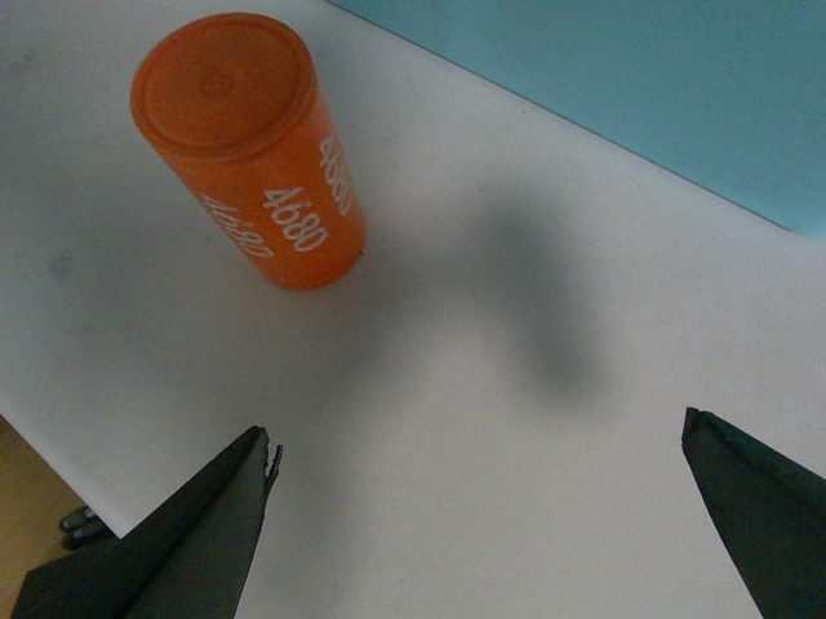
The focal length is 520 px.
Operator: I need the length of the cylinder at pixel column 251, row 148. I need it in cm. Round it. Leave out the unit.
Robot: 9
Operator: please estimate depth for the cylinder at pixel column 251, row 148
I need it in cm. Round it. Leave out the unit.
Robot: 12
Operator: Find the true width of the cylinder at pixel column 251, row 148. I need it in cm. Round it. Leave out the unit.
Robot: 4
